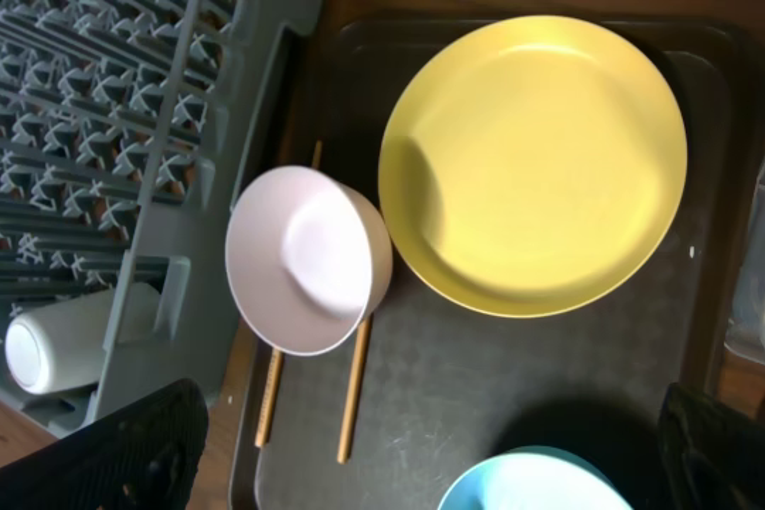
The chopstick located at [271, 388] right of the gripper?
no
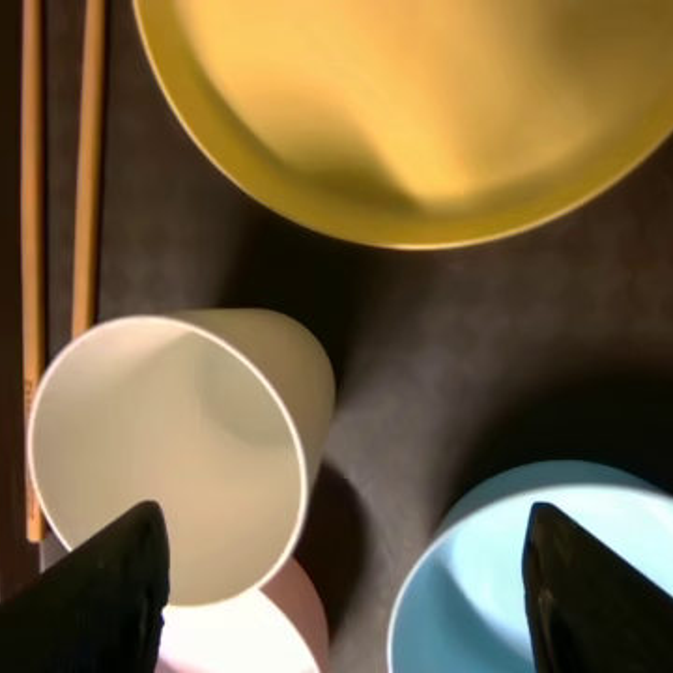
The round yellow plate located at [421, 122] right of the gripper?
yes
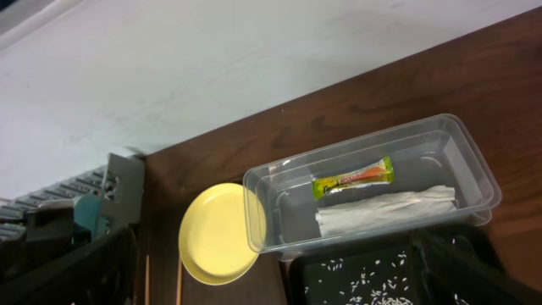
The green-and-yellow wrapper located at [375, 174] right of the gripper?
yes
